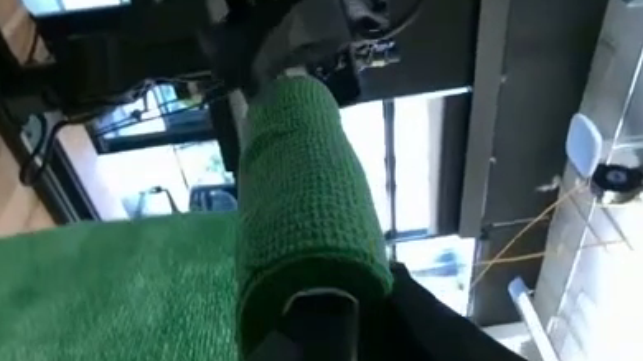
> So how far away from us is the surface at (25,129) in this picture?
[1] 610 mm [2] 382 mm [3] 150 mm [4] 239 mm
1
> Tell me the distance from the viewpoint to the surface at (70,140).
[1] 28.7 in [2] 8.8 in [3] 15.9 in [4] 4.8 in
1
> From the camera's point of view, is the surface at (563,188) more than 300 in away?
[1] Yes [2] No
2
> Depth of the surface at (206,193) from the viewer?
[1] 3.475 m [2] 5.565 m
1
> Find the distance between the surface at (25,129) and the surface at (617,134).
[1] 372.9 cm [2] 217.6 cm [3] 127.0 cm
1
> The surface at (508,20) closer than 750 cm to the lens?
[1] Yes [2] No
1
